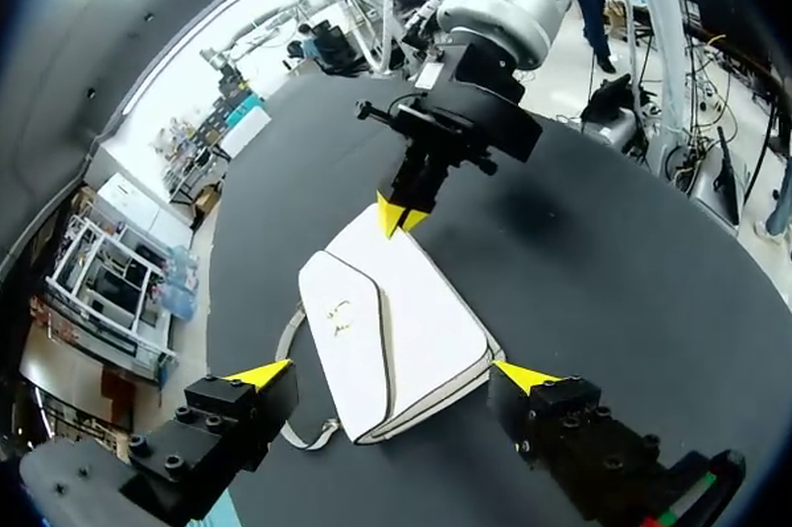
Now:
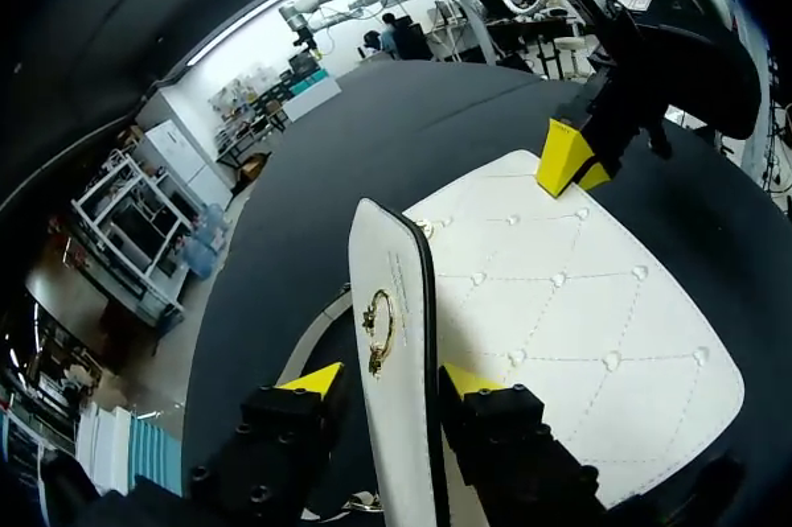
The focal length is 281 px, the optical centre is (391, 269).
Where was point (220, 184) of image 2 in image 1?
[178, 224]
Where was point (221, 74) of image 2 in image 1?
[156, 115]
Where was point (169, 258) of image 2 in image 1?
[149, 308]
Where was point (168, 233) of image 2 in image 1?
[142, 284]
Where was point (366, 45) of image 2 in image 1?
[291, 56]
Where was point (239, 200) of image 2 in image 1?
[201, 236]
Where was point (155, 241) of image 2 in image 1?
[132, 295]
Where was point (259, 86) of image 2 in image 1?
[195, 119]
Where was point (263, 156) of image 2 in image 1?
[213, 187]
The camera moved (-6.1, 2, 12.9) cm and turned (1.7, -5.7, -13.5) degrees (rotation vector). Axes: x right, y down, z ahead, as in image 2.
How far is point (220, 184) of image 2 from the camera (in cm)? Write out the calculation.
Same point in image 1: (178, 224)
Lens distortion: too large to triangulate
Depth ≈ 420.1 cm
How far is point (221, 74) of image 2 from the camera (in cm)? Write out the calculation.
Same point in image 1: (156, 115)
Lens distortion: too large to triangulate
Depth ≈ 379.7 cm
